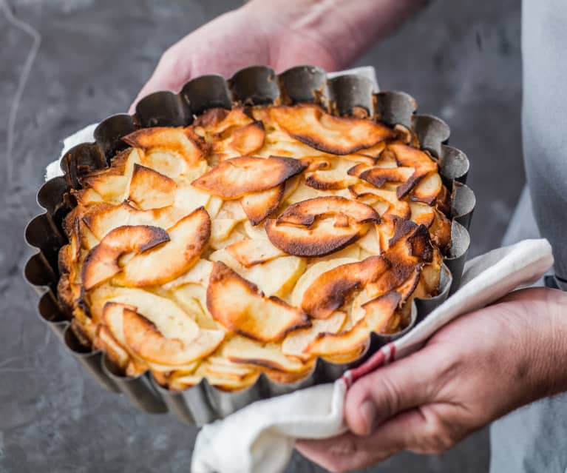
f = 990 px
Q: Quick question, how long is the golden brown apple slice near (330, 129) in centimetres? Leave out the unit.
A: 6.9
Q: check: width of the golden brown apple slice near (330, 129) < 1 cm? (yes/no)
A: No.
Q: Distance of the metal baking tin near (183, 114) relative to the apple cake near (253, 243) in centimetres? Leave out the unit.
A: 12.1
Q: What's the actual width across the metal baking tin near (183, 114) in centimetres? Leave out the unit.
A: 24.6
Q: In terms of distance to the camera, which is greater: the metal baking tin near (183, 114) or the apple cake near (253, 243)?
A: metal baking tin
